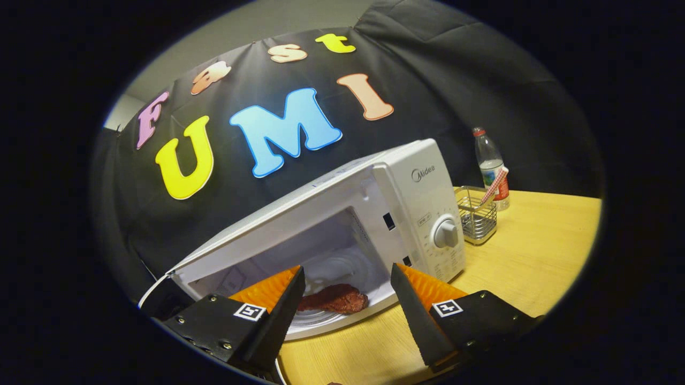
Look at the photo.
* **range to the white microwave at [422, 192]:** 153 millimeters.
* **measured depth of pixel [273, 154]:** 544 millimeters.
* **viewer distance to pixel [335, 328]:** 199 millimeters.
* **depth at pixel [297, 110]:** 556 millimeters.
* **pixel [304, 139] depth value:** 573 millimeters.
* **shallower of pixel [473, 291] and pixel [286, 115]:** Pixel [473, 291].
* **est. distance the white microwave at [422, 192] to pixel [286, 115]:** 599 millimeters.
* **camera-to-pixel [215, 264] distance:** 124 millimeters.
